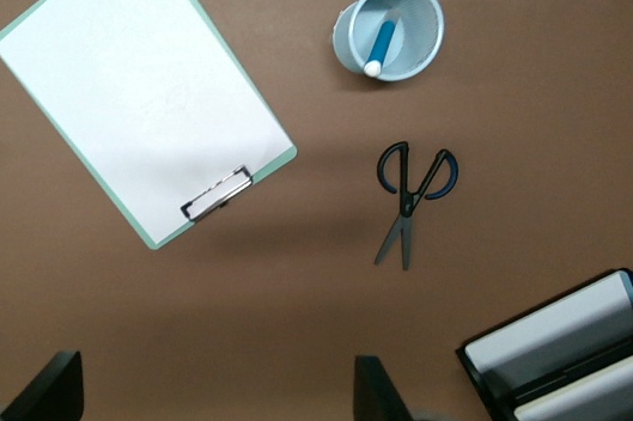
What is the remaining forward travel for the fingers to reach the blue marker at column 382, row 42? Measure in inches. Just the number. 12.5
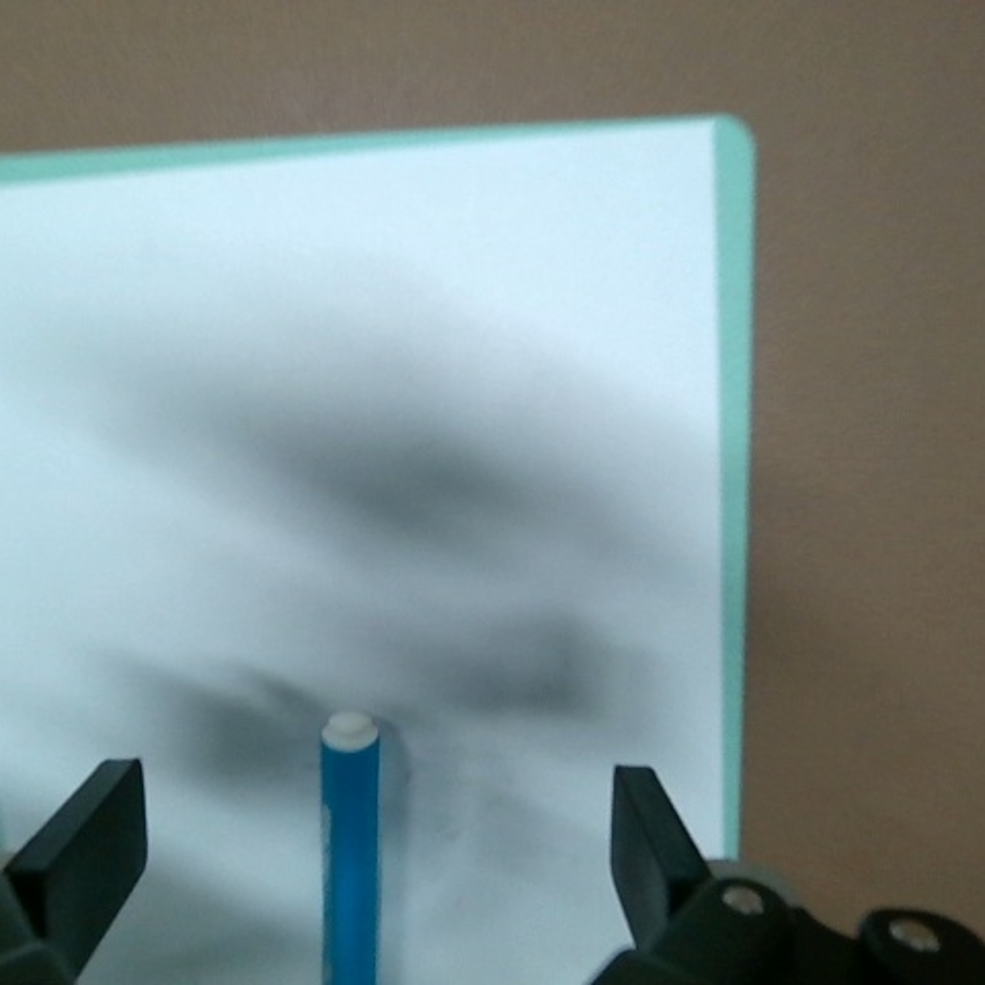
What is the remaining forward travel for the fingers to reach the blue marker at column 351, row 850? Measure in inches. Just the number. 1.9
